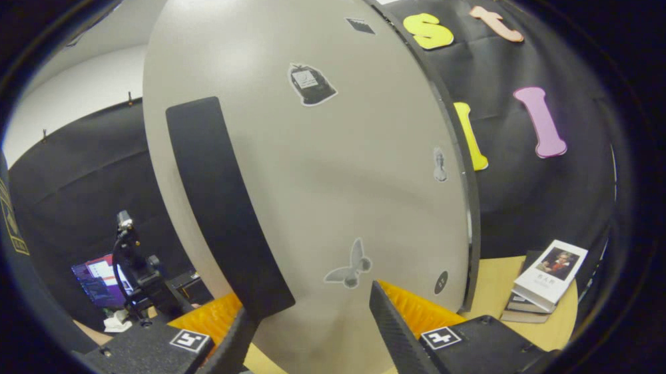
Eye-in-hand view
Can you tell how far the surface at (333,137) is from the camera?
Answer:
15.2 centimeters.
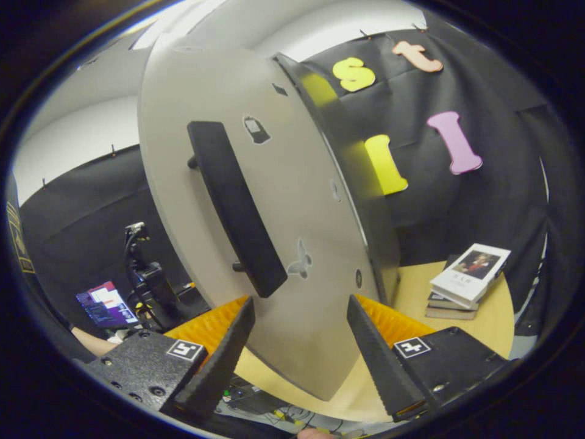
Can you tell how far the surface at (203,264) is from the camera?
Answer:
11.7 centimeters.
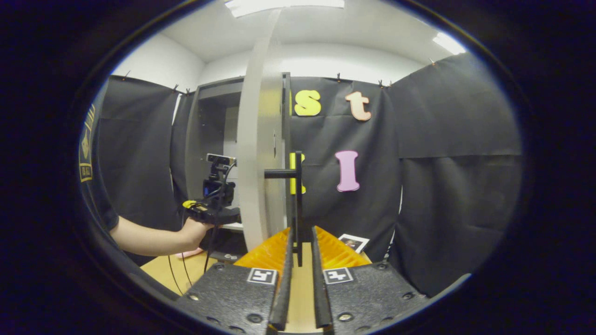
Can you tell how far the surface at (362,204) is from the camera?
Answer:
72.1 centimeters.
